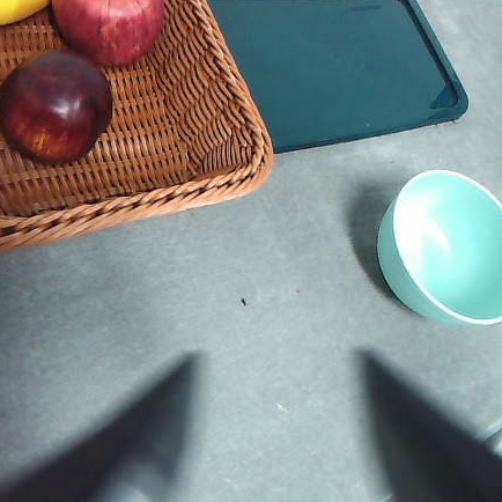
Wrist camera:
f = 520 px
(1) between the plum at pixel (53, 105) and the basket at pixel (134, 168) which is further from camera
Solution: The basket is deeper.
(2) is the plum at pixel (53, 105) thinner than 3.7 cm across
Answer yes or no.
Solution: No.
(3) Estimate depth: the apple at pixel (111, 8).
Solution: Approximately 32.2 cm.
